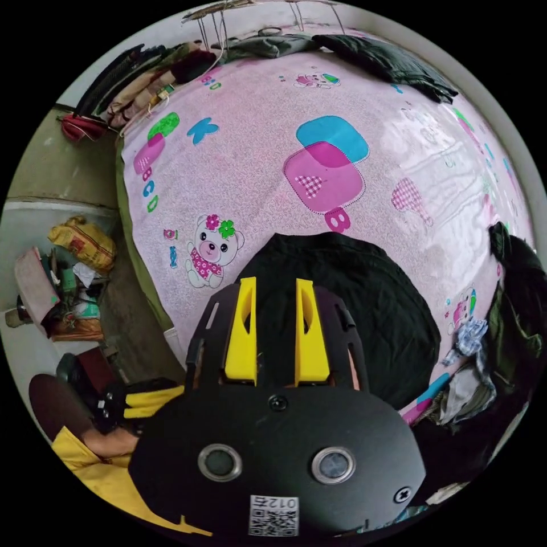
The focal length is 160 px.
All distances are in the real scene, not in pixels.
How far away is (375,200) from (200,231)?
38.1 cm

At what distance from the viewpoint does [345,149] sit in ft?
0.86

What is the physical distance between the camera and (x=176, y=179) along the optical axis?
32.1cm

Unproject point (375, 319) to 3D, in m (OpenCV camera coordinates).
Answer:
(0.200, 0.081, 0.277)

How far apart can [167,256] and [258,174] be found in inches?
11.25

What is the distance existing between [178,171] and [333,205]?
0.40 meters

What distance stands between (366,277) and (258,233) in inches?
8.72

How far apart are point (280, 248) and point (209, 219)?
0.559 feet

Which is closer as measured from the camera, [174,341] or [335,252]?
[335,252]

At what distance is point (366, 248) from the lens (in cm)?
26.2

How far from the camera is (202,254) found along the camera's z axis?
1.072 feet

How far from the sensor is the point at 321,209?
0.939 feet

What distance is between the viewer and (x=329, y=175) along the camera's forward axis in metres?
0.28

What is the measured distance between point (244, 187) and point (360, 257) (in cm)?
27.0

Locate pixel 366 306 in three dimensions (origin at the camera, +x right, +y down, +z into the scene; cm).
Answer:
(17.6, 5.2, 27.6)

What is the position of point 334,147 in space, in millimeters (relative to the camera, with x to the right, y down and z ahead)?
(130, -291, 266)

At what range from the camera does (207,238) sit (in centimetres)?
32.3

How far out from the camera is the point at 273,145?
0.933 feet

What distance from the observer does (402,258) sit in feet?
0.87

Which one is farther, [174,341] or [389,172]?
[174,341]

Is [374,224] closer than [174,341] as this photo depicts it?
Yes
